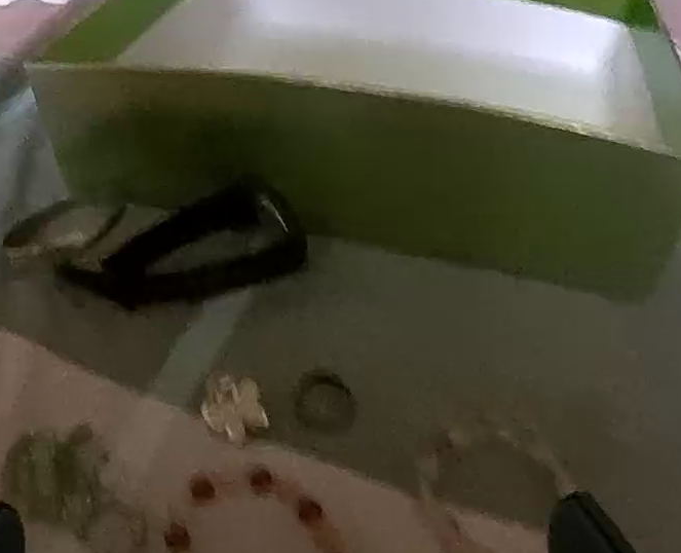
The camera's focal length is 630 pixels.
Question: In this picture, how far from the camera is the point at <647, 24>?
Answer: 29 centimetres

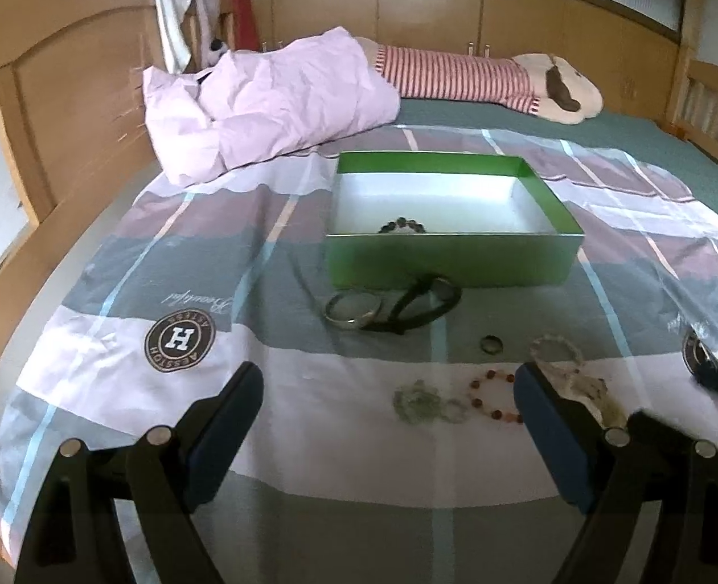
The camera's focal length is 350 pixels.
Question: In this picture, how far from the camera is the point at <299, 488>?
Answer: 23 centimetres

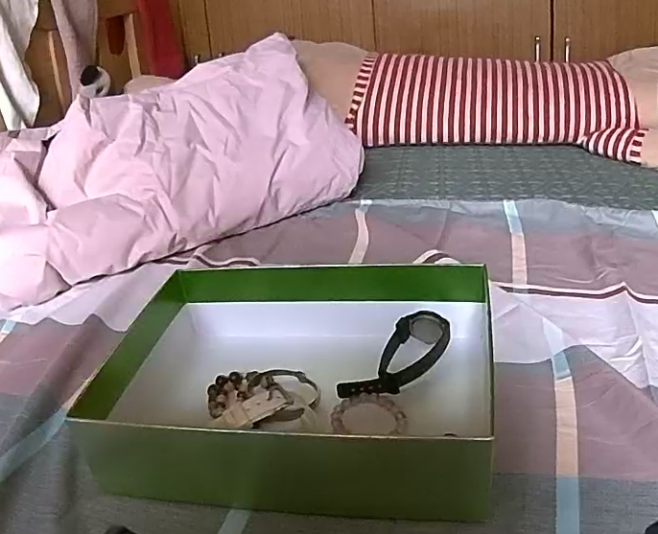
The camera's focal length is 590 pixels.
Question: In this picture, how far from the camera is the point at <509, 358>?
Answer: 47 centimetres

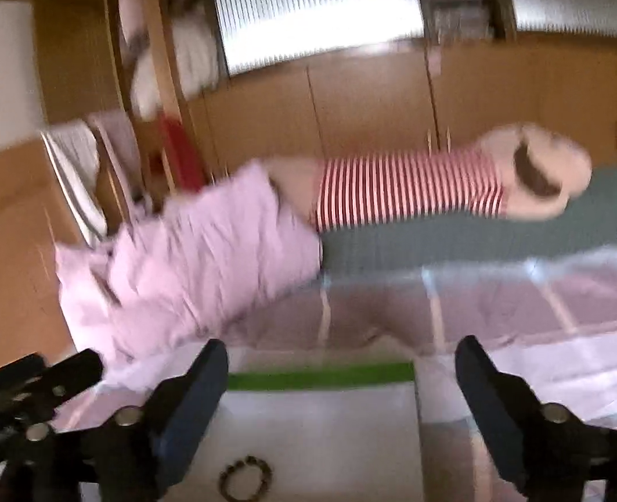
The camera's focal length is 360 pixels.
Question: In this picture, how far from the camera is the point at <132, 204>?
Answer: 87 centimetres

